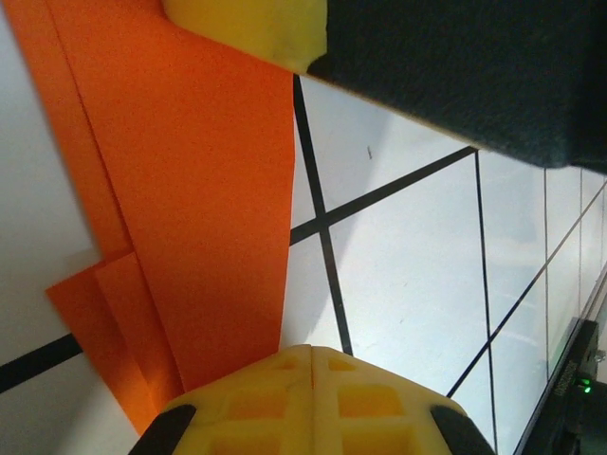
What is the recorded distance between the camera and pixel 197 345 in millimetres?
77

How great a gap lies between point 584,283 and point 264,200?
1.261 ft

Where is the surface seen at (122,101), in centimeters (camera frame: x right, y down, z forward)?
(-3.0, -2.2, 6.3)

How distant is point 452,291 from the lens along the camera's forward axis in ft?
0.515

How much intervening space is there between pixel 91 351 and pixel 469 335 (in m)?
0.160

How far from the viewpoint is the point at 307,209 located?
9.6 centimetres

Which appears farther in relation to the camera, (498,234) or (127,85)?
(498,234)

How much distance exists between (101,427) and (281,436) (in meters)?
0.034

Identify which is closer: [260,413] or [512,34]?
[512,34]

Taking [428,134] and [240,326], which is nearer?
[240,326]

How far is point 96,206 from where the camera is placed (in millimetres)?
62

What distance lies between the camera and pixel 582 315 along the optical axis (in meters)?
0.357

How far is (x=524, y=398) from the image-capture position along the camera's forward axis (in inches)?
9.60

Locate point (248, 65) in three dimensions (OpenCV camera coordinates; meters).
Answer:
(-0.011, -0.034, 0.078)

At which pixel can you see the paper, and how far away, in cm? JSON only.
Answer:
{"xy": [191, 190], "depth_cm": 7.2}

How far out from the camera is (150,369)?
0.231ft

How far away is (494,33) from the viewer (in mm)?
42

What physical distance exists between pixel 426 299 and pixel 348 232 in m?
0.055
